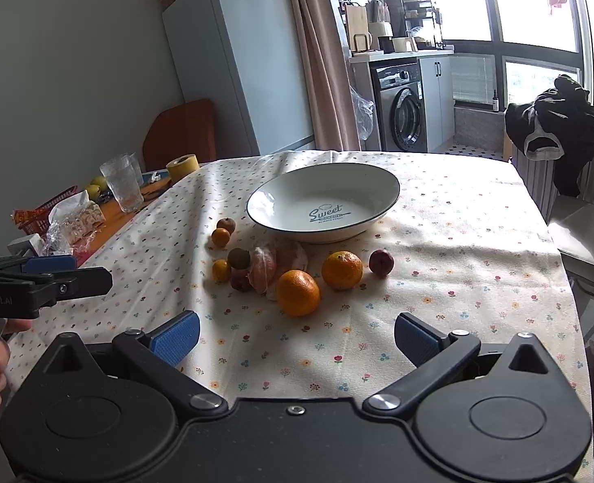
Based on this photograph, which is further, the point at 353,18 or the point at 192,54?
the point at 353,18

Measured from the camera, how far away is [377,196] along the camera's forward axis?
40.2cm

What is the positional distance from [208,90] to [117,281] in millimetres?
1092

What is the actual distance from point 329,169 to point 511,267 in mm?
308

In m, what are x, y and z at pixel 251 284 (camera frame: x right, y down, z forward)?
(-0.046, 0.044, 0.305)

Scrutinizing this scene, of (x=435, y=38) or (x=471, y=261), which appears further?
(x=435, y=38)

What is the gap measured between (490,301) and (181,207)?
52.2cm

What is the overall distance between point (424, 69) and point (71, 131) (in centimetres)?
222.3

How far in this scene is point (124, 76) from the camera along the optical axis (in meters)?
1.12

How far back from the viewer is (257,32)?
0.99 metres

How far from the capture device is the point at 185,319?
114 mm

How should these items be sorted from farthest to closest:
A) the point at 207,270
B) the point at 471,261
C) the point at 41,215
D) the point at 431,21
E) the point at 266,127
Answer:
1. the point at 431,21
2. the point at 266,127
3. the point at 41,215
4. the point at 207,270
5. the point at 471,261

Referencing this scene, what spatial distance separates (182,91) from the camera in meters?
1.34

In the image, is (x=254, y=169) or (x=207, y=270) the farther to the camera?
(x=254, y=169)

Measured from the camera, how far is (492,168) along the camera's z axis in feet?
1.44

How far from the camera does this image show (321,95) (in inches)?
49.65

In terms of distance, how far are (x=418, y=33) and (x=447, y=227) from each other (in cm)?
271.5

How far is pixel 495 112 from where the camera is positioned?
2.02 metres

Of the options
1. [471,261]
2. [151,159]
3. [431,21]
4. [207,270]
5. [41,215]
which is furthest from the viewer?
[431,21]

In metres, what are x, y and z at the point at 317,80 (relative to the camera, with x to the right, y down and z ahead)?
(0.092, -0.719, 1.227)

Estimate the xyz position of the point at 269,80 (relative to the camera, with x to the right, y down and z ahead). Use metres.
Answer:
(-0.112, -0.653, 1.109)

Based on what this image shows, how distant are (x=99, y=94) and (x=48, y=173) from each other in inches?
16.93

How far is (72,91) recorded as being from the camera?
95.9 centimetres
